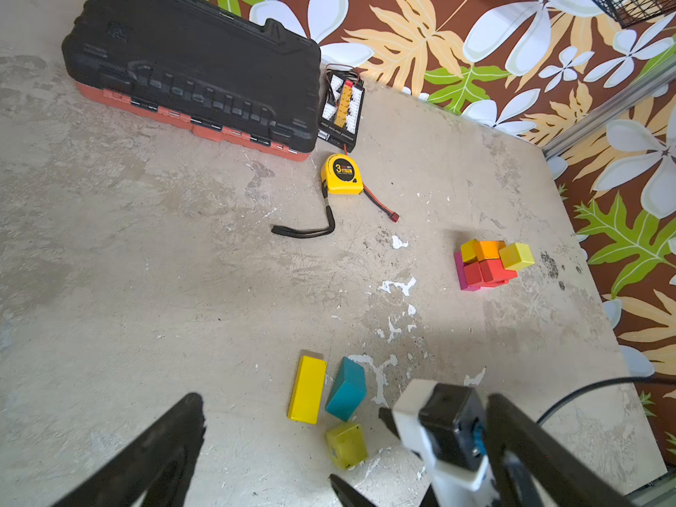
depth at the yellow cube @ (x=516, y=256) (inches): 16
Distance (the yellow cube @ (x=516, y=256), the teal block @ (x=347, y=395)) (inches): 12
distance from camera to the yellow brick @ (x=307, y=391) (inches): 12
